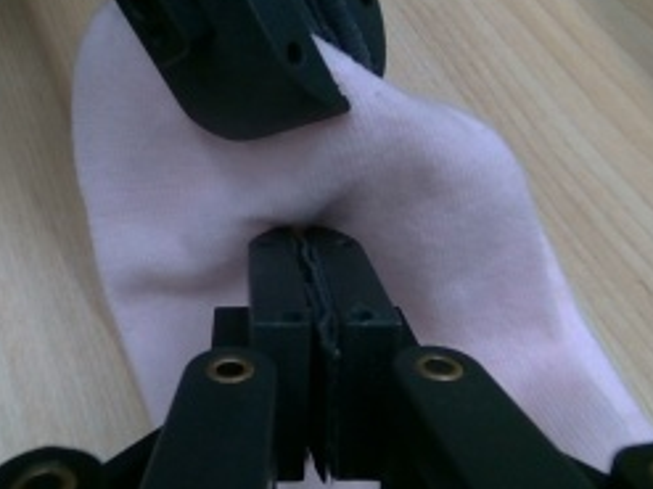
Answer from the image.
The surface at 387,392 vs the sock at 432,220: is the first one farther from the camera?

Nope.

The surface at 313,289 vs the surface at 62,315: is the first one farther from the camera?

Nope.

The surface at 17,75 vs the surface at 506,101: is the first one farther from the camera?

Nope.

